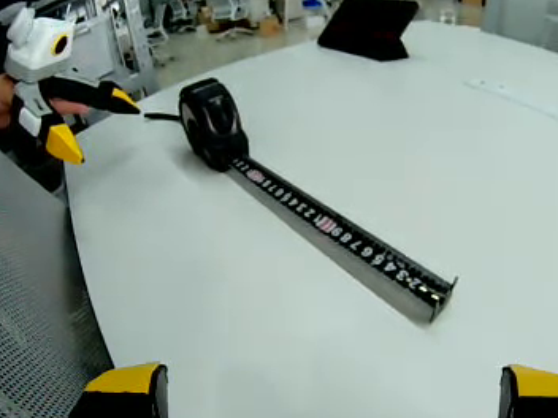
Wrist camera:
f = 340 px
> How much larger is the depth of pixel 371,193 than that of pixel 289,304?
A. 0.067 m
B. 0.118 m
C. 0.211 m
D. 0.037 m
A
> Tell me the distance from the viewpoint to pixel 349,167.
A. 0.144 m
B. 0.305 m
B
> Which one's further back, pixel 230,89 or pixel 495,307?
A. pixel 495,307
B. pixel 230,89
B
